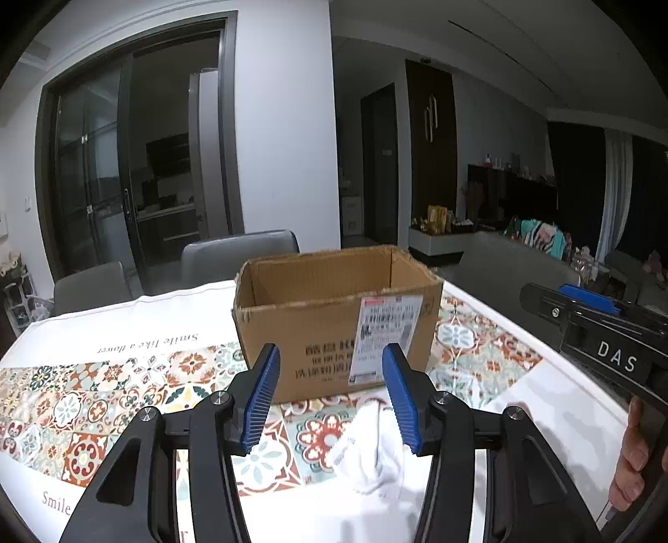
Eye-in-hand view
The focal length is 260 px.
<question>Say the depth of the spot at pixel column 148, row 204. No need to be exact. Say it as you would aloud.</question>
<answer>Nine feet.</answer>
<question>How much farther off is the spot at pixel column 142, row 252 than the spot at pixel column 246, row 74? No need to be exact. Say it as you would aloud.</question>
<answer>One foot.</answer>
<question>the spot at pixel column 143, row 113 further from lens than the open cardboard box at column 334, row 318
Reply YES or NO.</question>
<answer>YES.</answer>
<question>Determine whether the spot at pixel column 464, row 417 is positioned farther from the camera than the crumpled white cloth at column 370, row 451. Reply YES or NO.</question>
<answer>NO.</answer>
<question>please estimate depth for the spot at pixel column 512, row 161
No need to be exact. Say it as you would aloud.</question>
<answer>Nine feet.</answer>
